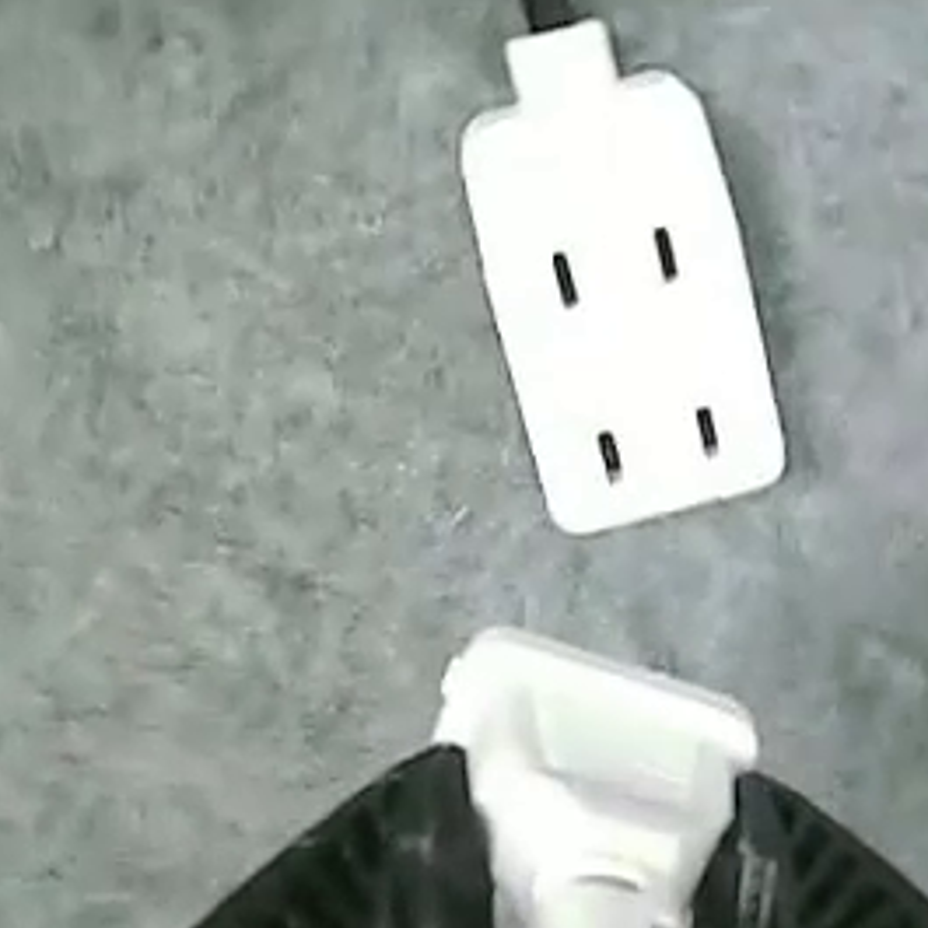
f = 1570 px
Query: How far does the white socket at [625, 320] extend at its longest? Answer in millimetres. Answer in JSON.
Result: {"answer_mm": 58}
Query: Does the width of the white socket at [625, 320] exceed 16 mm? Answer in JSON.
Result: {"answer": true}
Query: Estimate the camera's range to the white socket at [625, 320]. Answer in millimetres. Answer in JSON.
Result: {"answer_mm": 187}
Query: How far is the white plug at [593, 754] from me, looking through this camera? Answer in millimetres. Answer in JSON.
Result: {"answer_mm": 129}
